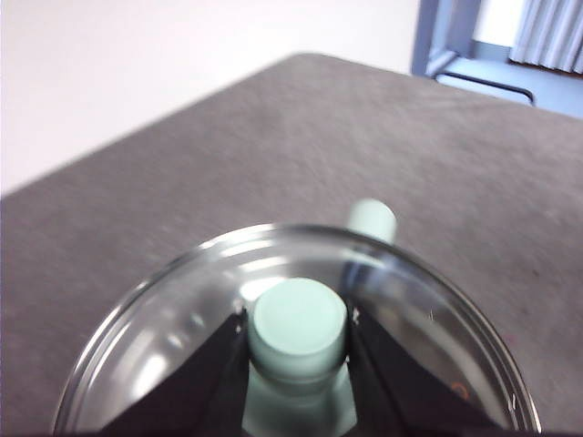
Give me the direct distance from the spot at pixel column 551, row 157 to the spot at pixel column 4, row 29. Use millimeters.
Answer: about 671 mm
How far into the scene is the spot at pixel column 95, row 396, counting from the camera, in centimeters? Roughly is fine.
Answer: about 15 cm
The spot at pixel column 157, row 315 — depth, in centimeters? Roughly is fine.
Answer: about 18 cm
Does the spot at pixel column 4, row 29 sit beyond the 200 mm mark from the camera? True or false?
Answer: true
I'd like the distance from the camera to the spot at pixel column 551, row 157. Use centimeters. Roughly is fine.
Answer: about 56 cm
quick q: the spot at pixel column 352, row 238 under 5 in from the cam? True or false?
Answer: false
